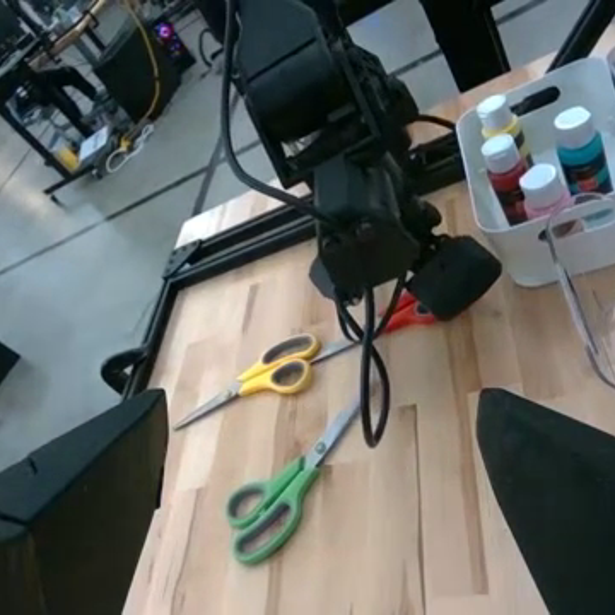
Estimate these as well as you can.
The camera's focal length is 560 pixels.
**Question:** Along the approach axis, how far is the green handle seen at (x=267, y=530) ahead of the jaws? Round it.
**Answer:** Approximately 29 cm.

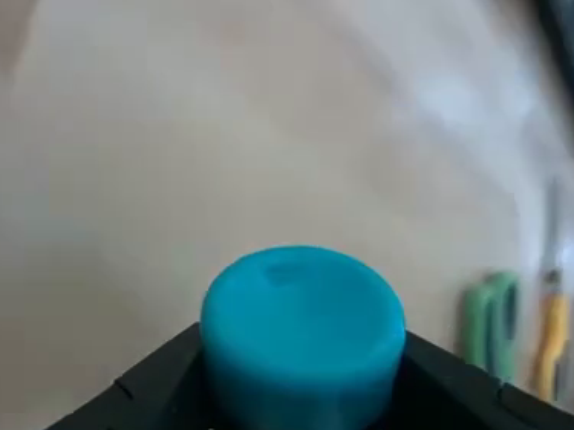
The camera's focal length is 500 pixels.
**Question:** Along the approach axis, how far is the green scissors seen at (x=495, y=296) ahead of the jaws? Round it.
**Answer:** Approximately 14 cm.

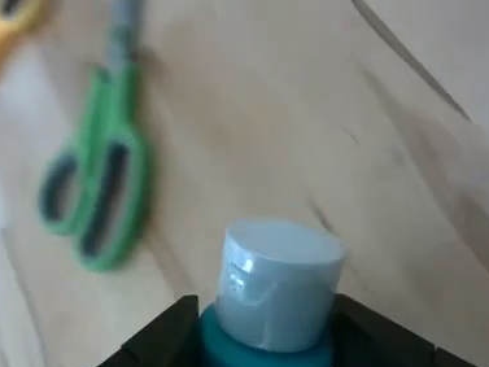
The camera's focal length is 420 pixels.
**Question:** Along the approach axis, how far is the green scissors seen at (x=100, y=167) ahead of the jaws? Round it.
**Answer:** Approximately 11 cm.

